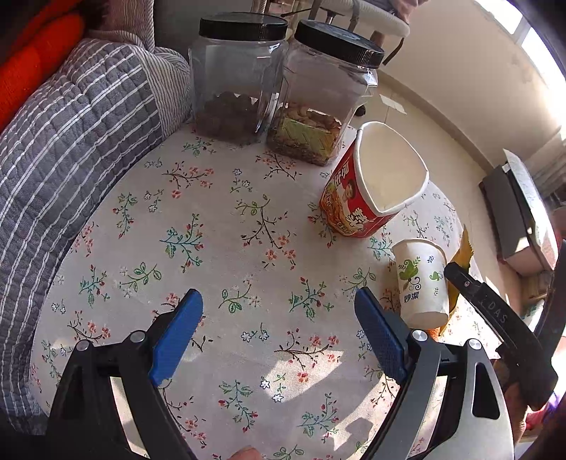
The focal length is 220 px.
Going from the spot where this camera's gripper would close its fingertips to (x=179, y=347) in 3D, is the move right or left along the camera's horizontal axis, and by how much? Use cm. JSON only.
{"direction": "left", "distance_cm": 4.3}

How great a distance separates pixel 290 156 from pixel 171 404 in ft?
0.966

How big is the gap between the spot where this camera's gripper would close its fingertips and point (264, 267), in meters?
0.067

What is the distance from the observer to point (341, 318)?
19.0cm

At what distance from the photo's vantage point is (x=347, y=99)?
183 mm

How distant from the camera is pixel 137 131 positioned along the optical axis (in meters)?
0.182

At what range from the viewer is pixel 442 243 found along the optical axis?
0.260 metres

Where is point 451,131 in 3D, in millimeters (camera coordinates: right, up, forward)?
(1255, 750, 1085)

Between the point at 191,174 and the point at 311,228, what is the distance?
0.142 meters

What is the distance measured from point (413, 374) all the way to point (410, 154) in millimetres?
211

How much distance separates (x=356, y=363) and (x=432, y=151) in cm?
114.7

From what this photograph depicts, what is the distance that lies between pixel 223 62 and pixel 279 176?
0.141m

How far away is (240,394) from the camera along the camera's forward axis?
0.479ft

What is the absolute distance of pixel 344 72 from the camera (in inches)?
6.02

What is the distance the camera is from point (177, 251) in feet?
0.604

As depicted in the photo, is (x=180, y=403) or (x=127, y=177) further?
(x=127, y=177)

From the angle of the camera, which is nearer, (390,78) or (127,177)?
(127,177)

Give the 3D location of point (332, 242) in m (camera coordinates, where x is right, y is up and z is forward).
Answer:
(0.055, -0.008, 0.221)

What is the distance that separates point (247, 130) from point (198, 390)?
281 mm

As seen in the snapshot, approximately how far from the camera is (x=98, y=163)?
0.520 feet

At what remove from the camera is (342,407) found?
0.154 metres

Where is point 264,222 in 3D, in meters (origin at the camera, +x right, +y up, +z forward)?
(-0.015, 0.012, 0.214)

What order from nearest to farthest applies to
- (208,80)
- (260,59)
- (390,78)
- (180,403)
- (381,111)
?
(180,403) → (260,59) → (208,80) → (381,111) → (390,78)

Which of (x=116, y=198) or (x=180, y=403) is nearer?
(x=180, y=403)

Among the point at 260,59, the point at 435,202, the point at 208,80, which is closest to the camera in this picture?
the point at 260,59

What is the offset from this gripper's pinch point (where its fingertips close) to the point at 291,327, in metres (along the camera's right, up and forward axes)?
(0.011, -0.047, 0.049)

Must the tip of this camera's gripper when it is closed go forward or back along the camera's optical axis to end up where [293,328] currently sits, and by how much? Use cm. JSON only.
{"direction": "forward", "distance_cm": 4.9}
